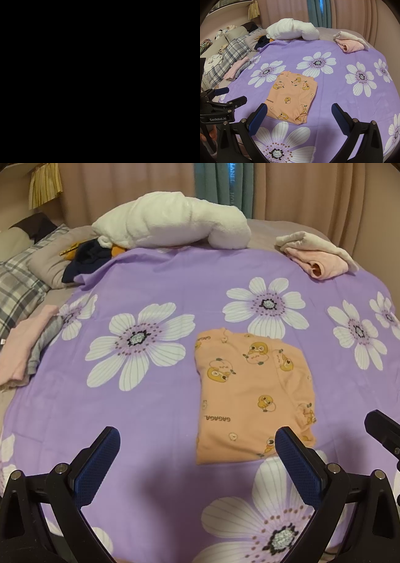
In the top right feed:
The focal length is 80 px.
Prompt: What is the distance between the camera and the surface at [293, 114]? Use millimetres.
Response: 241 mm

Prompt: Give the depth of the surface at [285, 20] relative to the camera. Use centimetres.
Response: 49.4 cm

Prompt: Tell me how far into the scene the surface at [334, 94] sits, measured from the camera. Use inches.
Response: 11.9 in

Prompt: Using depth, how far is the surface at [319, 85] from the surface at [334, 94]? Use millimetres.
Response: 78 mm

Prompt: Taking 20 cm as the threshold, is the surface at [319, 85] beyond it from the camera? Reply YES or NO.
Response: YES

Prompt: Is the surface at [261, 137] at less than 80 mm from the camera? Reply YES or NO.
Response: NO

